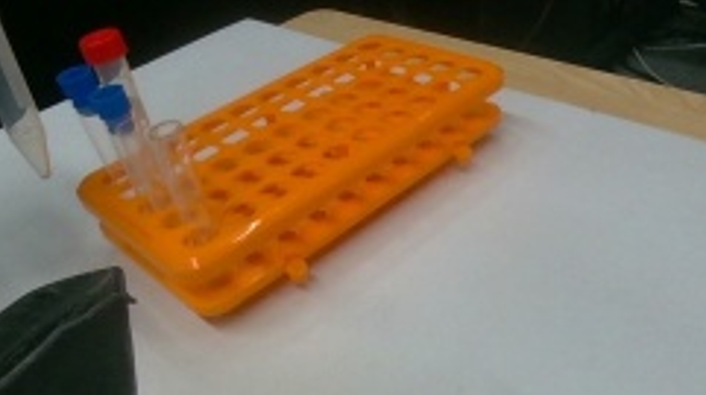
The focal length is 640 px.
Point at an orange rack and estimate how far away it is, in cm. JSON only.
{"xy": [323, 144], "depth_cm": 35.3}
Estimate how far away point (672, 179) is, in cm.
36.8
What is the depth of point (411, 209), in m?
0.378
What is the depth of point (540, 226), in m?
0.351
